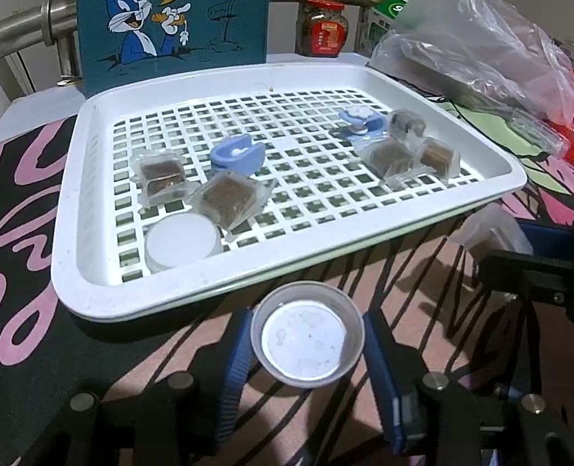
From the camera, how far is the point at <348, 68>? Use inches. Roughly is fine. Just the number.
14
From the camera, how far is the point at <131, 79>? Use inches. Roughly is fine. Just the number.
14
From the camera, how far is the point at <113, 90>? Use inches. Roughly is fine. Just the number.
10
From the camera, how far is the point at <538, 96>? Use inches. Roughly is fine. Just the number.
13
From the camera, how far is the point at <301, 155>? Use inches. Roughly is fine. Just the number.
9
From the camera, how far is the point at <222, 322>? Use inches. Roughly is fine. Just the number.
6
